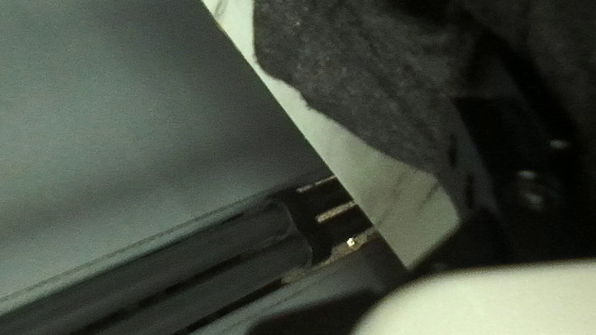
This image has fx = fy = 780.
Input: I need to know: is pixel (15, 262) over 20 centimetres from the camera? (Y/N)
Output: Y
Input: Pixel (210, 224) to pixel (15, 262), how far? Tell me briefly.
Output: The vector from pixel (210, 224) to pixel (15, 262) has a length of 11.5 centimetres.
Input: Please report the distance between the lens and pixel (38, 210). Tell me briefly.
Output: The range from the camera to pixel (38, 210) is 40.6 centimetres.
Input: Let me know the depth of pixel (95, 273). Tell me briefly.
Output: The estimated depth of pixel (95, 273) from the camera is 39.7 centimetres.
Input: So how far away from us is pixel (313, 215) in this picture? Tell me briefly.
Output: From the lens, pixel (313, 215) is about 49.5 centimetres away.
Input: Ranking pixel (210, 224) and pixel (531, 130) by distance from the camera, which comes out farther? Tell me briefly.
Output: Given pixel (210, 224) and pixel (531, 130), the farther one from the lens is pixel (210, 224).
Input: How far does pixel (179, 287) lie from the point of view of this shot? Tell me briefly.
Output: The camera is separated from pixel (179, 287) by 42.4 centimetres.
